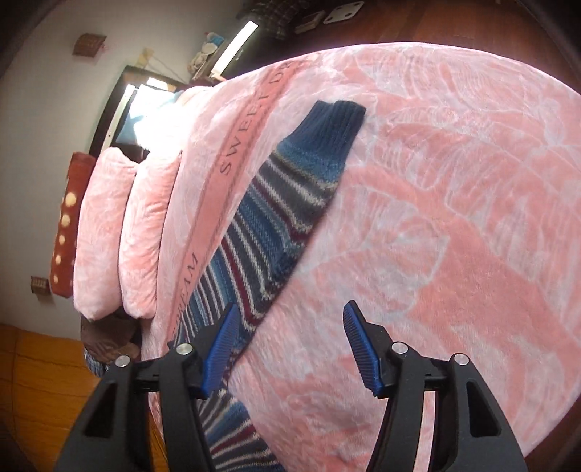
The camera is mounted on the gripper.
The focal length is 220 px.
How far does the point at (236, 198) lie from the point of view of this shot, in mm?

342 mm.

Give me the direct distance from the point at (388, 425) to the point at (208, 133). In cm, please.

67.1 cm.

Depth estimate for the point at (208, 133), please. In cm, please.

53.9 cm.

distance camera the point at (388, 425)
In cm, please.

4.1 cm.

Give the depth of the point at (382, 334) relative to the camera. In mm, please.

83 mm.

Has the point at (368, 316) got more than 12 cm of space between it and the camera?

Yes.

